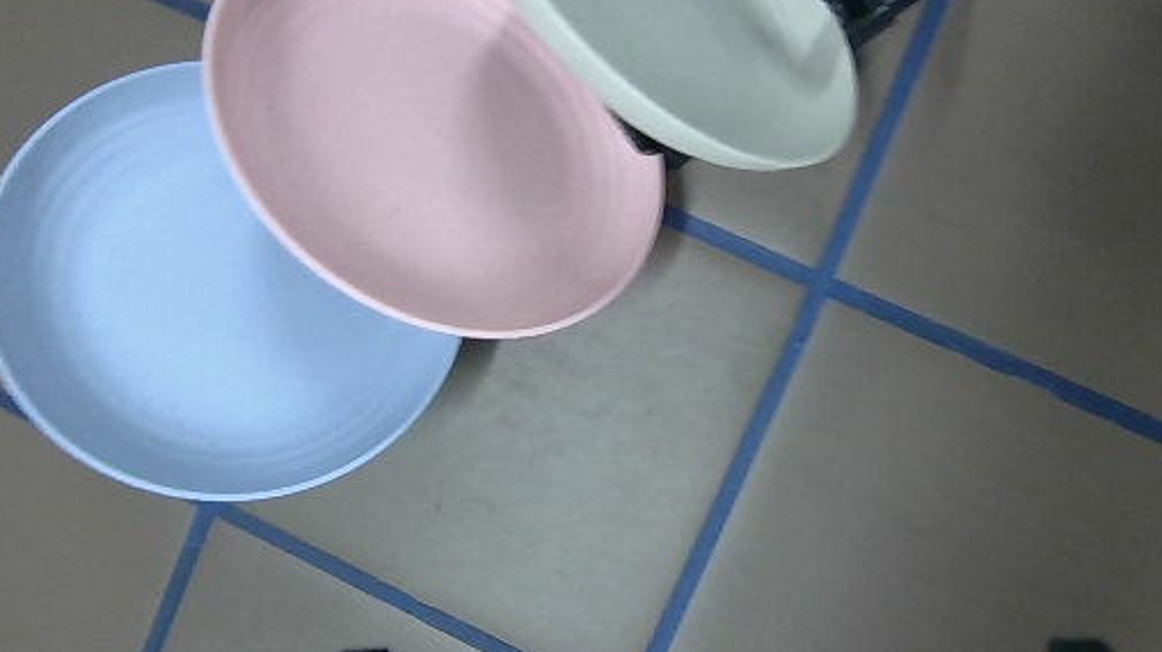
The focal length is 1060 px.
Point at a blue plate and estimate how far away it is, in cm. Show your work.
Pixel: (158, 337)
Opposite edges: (24, 146), (335, 476)
Size in the image = √((335 − 24)² + (476 − 146)²) = 453 px
Actual size ≈ 19.3 cm
Distance from the camera = focal length × actual size / size in the image = 1060 × 19.3 / 453 = 45.2 cm
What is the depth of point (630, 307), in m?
0.520
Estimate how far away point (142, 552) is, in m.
0.562
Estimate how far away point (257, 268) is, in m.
0.502
